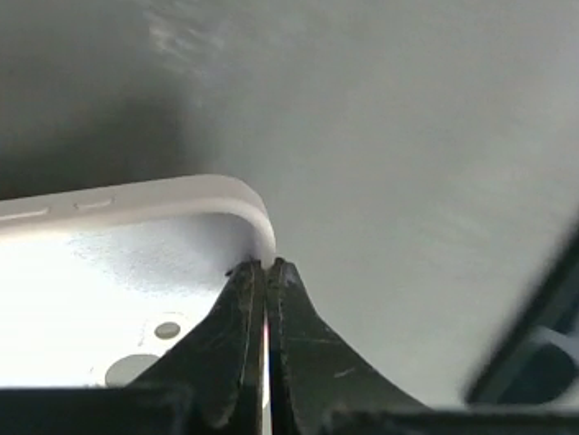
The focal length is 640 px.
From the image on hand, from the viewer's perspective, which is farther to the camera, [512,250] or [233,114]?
[512,250]

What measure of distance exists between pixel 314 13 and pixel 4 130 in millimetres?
73

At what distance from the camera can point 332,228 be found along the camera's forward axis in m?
0.198

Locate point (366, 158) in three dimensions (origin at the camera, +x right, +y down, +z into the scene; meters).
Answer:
(0.022, -0.017, 0.185)

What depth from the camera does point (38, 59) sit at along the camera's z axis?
125mm

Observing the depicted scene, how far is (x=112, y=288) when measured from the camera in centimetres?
14.2

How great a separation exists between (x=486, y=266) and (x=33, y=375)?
0.170 metres

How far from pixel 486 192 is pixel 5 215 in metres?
0.161

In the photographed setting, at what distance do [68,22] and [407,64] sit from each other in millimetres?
88

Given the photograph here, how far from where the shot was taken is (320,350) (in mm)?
93

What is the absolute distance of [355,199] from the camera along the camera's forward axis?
194 mm

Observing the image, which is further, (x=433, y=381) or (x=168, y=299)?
(x=433, y=381)

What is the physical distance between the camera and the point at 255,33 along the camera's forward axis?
0.144 meters

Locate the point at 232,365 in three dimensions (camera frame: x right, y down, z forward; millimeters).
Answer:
(-8, 20, 87)

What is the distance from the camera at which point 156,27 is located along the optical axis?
13.2 centimetres

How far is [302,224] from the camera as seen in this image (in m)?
0.191

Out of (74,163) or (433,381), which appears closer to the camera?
(74,163)

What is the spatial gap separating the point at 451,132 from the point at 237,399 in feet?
0.463

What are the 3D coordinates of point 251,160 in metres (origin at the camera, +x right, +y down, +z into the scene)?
(-0.010, -0.015, 0.167)

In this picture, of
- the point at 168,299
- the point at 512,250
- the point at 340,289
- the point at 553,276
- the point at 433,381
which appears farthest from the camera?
the point at 433,381

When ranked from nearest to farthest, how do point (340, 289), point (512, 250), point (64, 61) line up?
point (64, 61)
point (340, 289)
point (512, 250)

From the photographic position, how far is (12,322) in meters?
0.143

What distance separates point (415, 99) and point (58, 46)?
0.098 m
